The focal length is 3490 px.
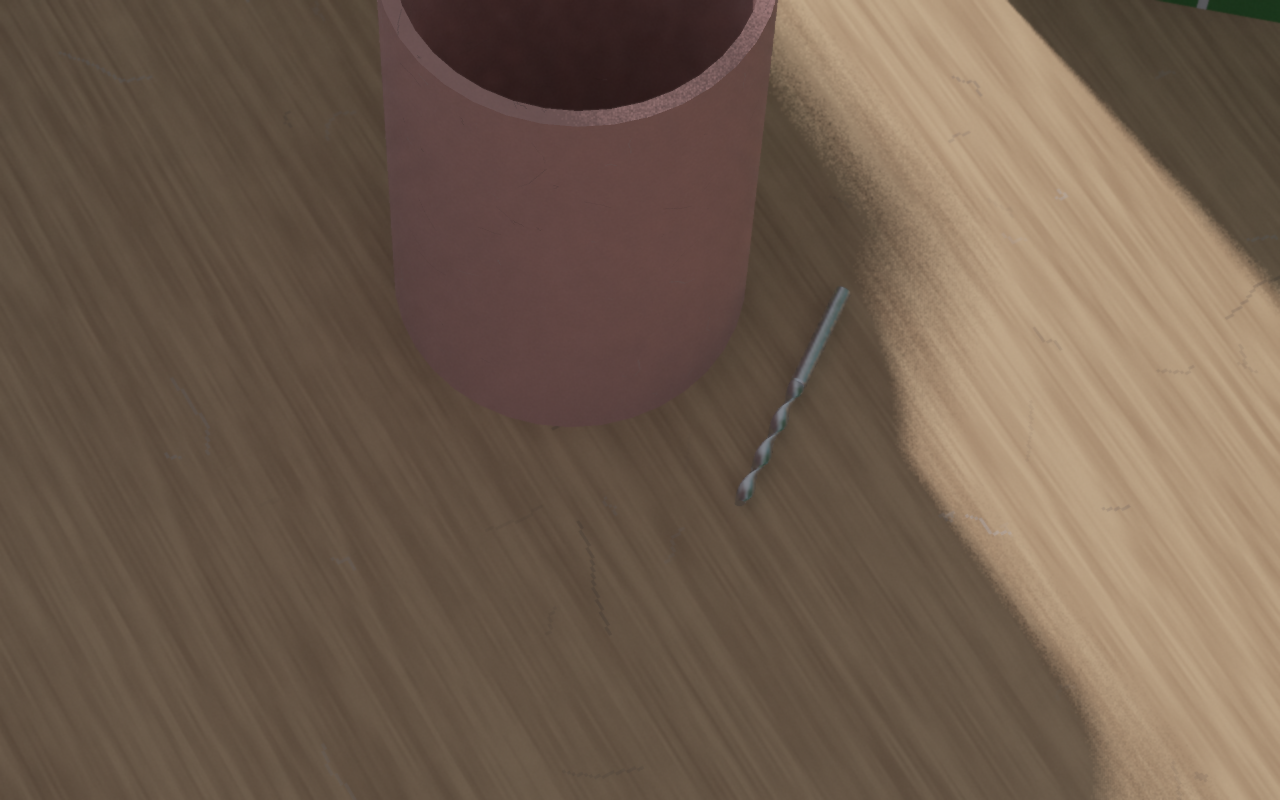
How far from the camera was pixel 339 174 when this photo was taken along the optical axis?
0.675 metres

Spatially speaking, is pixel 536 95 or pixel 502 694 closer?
pixel 502 694

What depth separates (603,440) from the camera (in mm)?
649

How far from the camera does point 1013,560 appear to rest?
2.098 ft

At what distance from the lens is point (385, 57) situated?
0.584 m

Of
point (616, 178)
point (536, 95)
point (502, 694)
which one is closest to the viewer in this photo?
point (616, 178)

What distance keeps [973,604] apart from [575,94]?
4.91 inches

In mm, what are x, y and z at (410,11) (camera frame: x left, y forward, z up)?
(40, 607, 68)

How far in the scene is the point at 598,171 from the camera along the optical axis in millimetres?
572

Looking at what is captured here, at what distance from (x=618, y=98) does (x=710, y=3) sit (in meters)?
0.050

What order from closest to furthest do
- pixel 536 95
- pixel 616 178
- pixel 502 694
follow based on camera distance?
pixel 616 178 → pixel 502 694 → pixel 536 95

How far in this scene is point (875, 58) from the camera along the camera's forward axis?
69.1cm

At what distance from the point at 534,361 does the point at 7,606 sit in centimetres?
10.5

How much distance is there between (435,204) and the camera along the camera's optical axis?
23.59 inches

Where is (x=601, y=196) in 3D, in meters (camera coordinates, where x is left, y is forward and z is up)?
(0.006, 0.579, 0.034)

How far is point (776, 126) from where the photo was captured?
683 millimetres

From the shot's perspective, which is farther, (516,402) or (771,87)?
(771,87)

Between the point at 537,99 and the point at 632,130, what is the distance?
0.352 ft

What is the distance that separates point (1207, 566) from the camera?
640 mm

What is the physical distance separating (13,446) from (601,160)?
141mm

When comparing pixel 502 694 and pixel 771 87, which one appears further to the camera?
pixel 771 87

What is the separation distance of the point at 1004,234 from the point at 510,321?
0.109m

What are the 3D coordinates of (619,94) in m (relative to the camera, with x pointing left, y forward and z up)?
(0.004, 0.665, 0.058)
